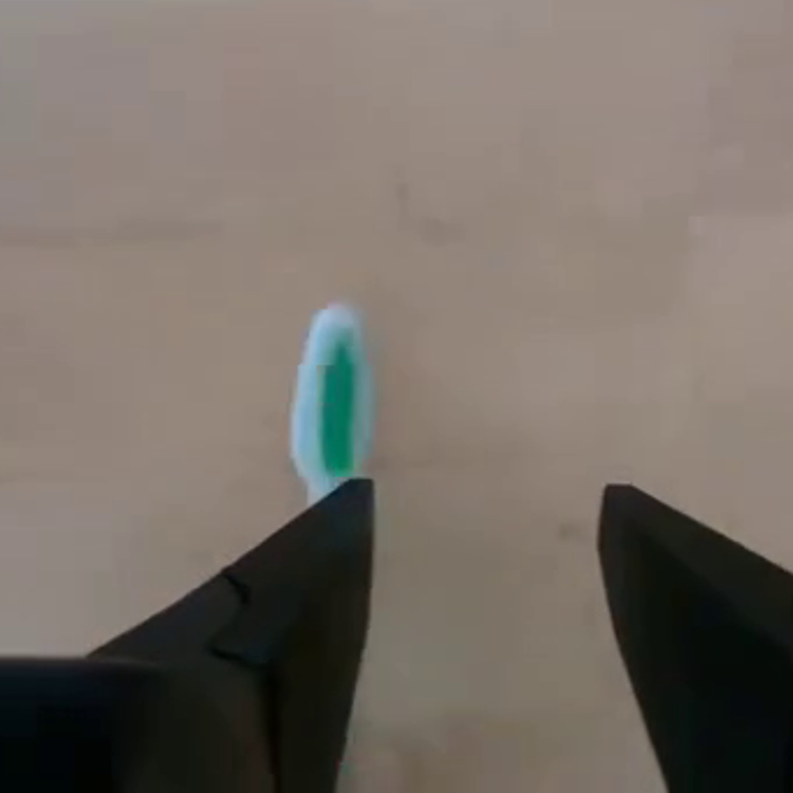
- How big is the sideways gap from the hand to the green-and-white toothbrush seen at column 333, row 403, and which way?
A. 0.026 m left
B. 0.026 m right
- A.
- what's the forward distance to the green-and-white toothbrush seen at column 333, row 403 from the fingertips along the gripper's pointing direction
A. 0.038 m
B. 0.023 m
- A.
